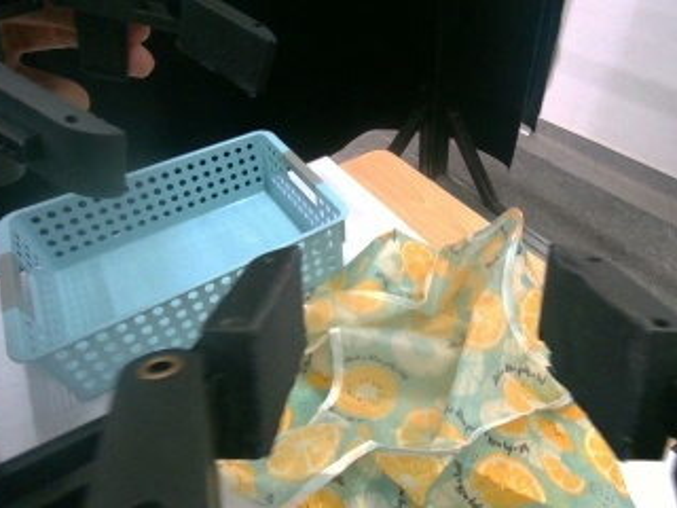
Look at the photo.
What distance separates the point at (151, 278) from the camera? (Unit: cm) 52.0 centimeters
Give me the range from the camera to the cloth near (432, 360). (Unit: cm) 33.4 centimeters
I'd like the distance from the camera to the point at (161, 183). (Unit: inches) 21.5 inches
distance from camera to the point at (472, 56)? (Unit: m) 1.359 meters
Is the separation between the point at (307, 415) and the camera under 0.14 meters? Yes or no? no
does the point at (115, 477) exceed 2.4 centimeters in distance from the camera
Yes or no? yes
